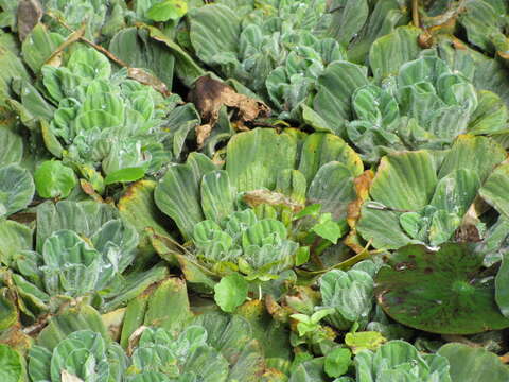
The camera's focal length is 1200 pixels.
the green leaf near (186, 198) distance from the brown withered leaf near (355, 208):
17 centimetres
point (252, 2) distance from the pistia rosette near (261, 201):
38 centimetres
point (301, 69) distance from point (237, 166):
16 centimetres
the green leaf near (186, 198) camera distance:
117 centimetres
extra depth of point (301, 69) over point (478, 192):
17 centimetres
the brown withered leaf near (355, 208) observed depth:
115 centimetres
